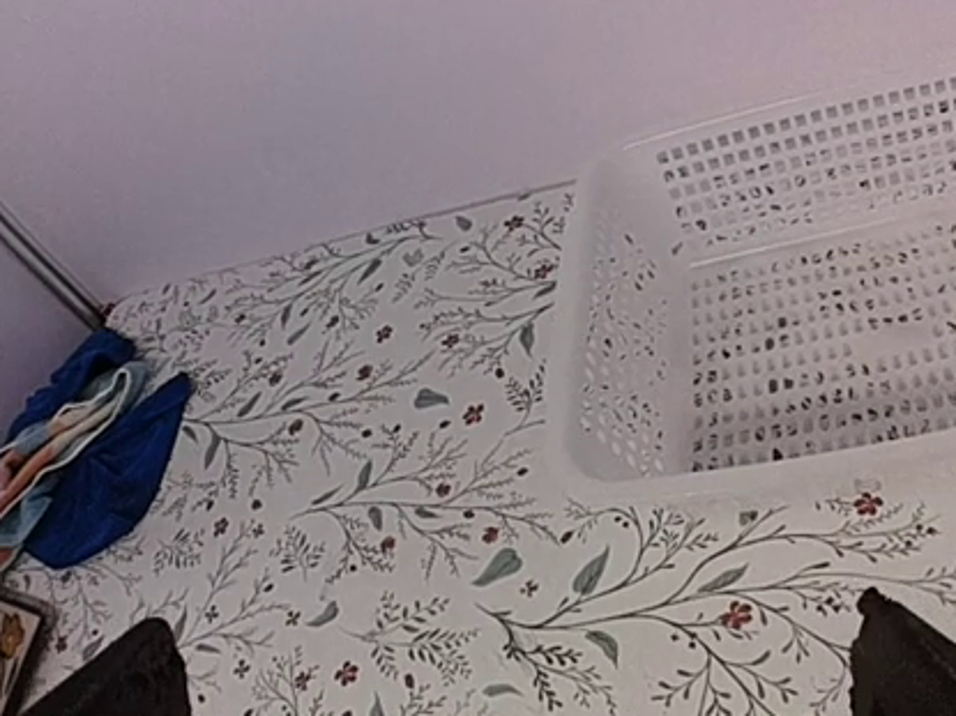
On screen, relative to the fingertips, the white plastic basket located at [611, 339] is higher.
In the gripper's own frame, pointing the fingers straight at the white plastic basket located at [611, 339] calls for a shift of 5.7 centimeters right and 13.7 centimeters down.
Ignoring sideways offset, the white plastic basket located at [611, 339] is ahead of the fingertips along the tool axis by 31.6 centimeters.
